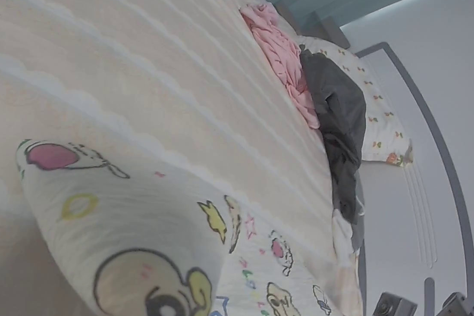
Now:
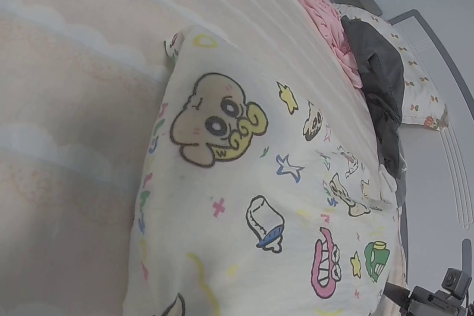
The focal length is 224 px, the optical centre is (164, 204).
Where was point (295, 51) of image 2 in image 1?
[226, 101]
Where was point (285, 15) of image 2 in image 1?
[224, 54]
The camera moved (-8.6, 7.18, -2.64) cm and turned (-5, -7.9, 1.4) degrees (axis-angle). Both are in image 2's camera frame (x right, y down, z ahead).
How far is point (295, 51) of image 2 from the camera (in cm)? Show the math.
Match in image 1: (226, 101)
Lens distortion: too large to triangulate
Estimated depth ≈ 26.0 cm
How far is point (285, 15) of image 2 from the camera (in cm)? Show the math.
Match in image 1: (224, 54)
Lens distortion: too large to triangulate
Estimated depth ≈ 28.5 cm
